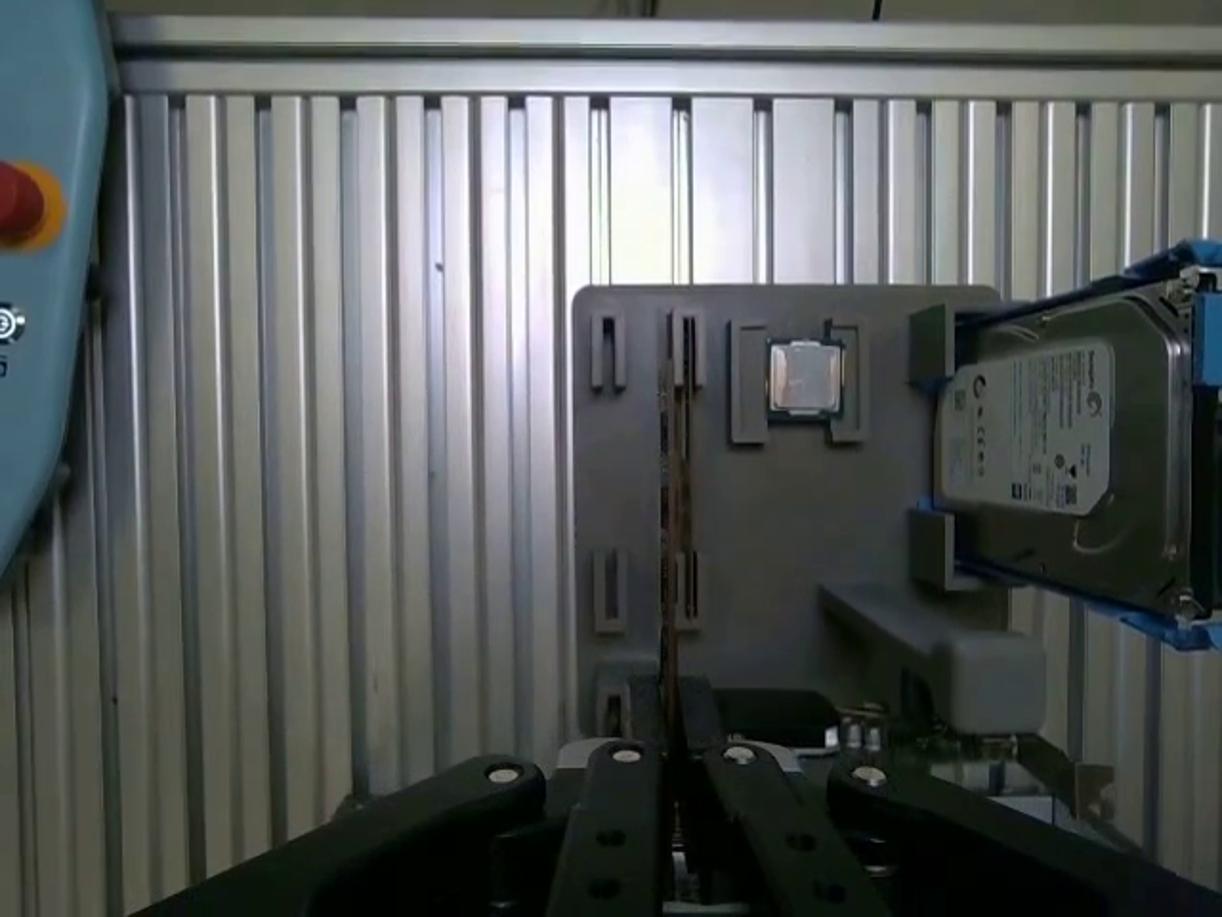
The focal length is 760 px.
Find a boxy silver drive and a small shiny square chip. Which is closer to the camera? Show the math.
Boxy silver drive: at (1051, 459), depth ≈ 27.2 cm
Small shiny square chip: at (804, 377), depth ≈ 34.5 cm
Compare the depths: 27.2 < 34.5
Closer: boxy silver drive
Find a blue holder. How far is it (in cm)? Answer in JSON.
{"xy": [1186, 258], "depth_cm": 21.4}
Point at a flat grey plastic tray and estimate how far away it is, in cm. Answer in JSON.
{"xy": [764, 575], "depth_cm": 36.0}
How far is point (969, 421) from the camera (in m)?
0.33
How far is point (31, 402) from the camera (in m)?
0.32
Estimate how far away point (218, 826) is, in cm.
36.2
